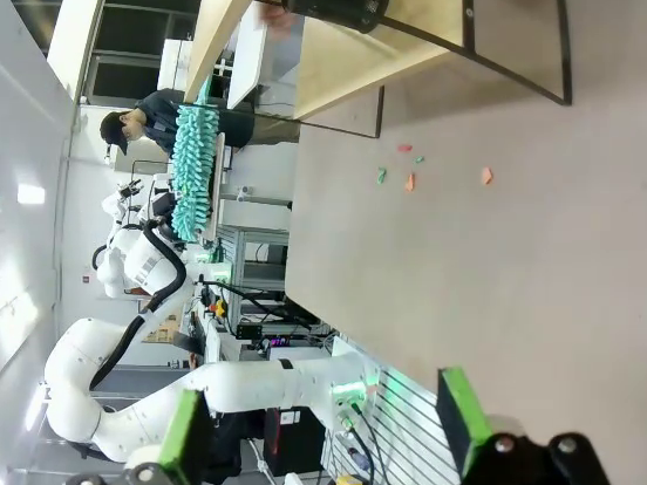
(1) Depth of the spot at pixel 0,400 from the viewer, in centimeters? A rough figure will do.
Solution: 292
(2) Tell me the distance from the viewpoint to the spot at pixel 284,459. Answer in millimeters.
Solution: 2180
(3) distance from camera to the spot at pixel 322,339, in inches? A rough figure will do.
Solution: 104
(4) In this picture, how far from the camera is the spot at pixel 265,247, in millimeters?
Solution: 3121
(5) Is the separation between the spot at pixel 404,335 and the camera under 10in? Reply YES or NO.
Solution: NO
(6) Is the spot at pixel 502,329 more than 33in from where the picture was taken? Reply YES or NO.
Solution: NO
